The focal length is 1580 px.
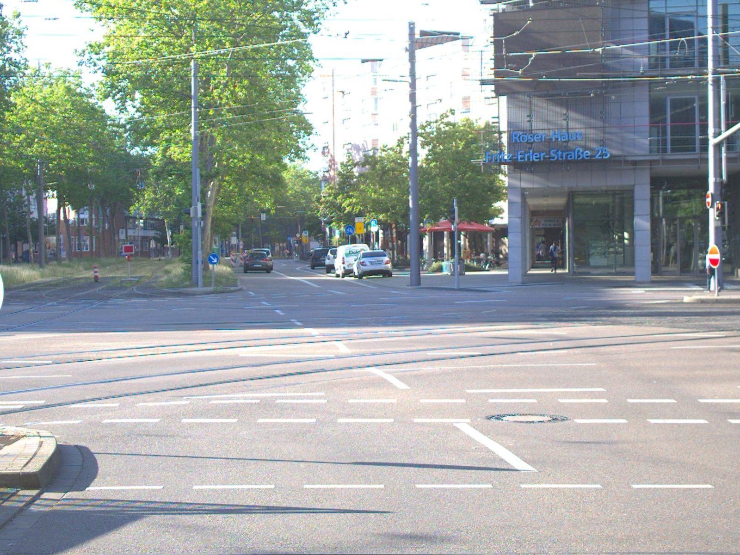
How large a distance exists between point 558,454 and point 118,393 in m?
6.85

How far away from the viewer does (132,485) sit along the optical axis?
10.5m

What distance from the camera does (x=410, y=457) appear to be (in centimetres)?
1183

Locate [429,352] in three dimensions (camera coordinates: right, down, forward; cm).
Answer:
(90, 112, 2394)

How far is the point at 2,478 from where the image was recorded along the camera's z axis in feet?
33.1

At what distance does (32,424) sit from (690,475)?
20.4ft

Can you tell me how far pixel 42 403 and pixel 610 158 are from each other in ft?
158

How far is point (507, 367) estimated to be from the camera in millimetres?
20081

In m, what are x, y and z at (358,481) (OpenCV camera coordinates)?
(-0.08, 1.37, 10.67)

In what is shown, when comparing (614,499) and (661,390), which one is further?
(661,390)

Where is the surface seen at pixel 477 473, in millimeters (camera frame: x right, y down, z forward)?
(756, 1361, 11099)

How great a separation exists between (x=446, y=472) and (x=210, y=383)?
26.3ft

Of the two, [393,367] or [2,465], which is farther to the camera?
[393,367]

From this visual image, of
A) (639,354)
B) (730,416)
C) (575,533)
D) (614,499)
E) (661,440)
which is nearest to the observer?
(575,533)

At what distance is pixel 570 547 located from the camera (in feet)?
27.3

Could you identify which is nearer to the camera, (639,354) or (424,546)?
(424,546)

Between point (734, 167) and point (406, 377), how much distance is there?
41.8m

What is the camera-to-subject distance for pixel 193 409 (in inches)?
610

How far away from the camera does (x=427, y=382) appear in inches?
721

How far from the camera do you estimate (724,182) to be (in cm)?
5852

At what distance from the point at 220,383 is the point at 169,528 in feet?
32.6

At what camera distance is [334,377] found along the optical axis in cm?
1931

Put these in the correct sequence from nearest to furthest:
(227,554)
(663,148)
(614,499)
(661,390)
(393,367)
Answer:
(227,554)
(614,499)
(661,390)
(393,367)
(663,148)
